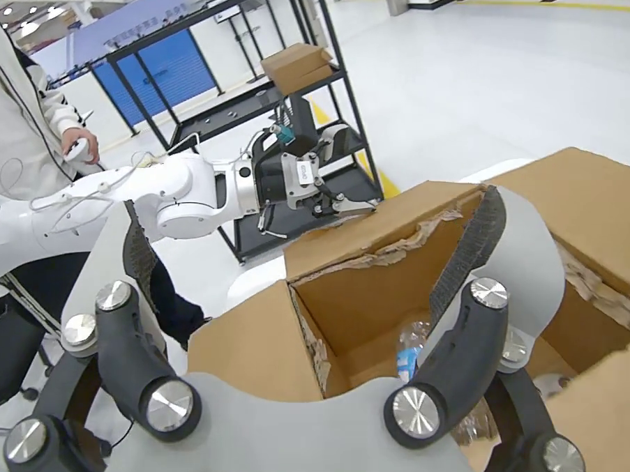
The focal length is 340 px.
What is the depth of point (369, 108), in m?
2.544
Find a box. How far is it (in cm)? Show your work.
Location: (296, 67)
Opposite edges: (271, 78), (327, 53)
Size in pixels = √((327 − 271)² + (78 − 53)²) = 61 px
True size ≈ 24.5 cm
Depth = focal length × true size / size in pixels = 340 × 24.5 / 61 = 136.6 cm
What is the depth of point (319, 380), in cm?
27.5
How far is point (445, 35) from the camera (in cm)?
315.5
